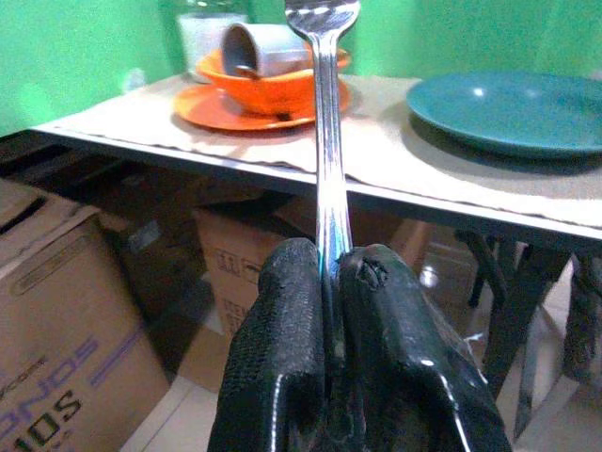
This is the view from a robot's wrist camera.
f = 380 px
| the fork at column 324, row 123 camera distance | 12cm |
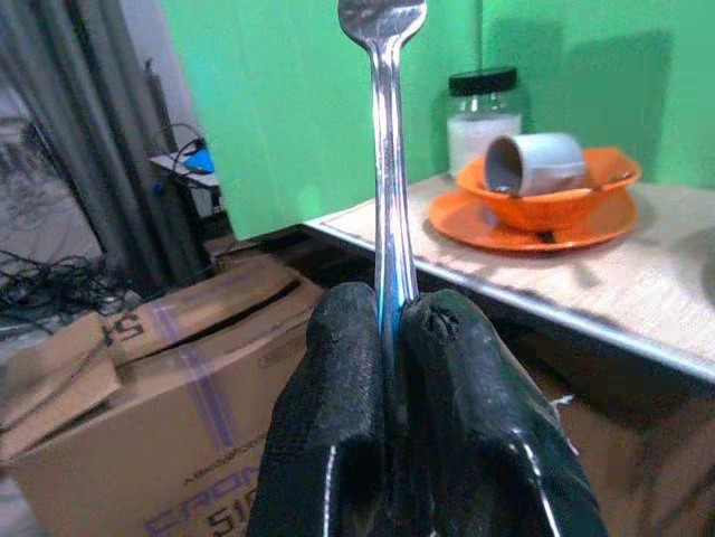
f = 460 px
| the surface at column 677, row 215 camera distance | 48cm |
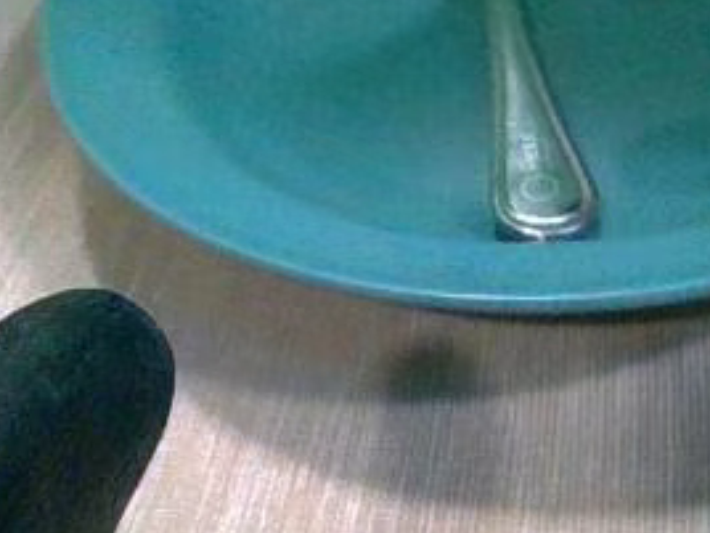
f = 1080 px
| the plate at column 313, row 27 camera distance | 26cm |
